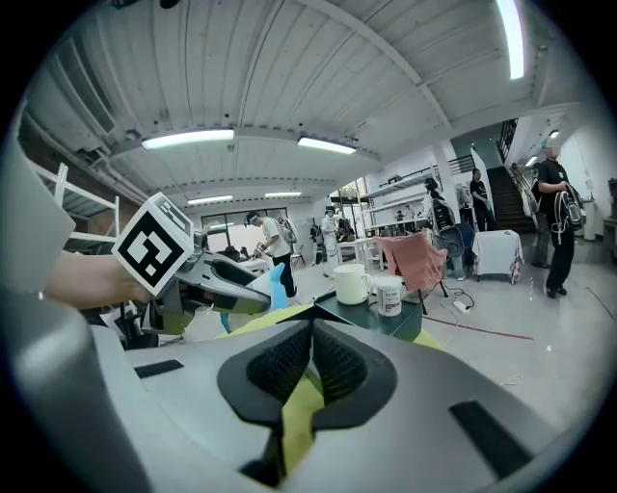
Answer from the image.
Q: Estimate the distance from the camera to pixel (298, 141).
A) 0.93m
B) 0.64m
C) 1.37m
D) 2.00m
A: D
Q: How far is the packet located at (276, 288) from where the picture was taken?
A) 0.14m
B) 0.20m
A: B
Q: Does the gap between the lens and pixel (309, 185) exceed 7.4m?
A) Yes
B) No
A: B
Q: I want to know how far pixel (295, 141) is from the camera.
A) 1.52m
B) 2.20m
C) 3.20m
A: B
Q: i need the depth for pixel (333, 117)
A) 1.95m
B) 3.43m
C) 1.10m
D) 6.04m
A: A
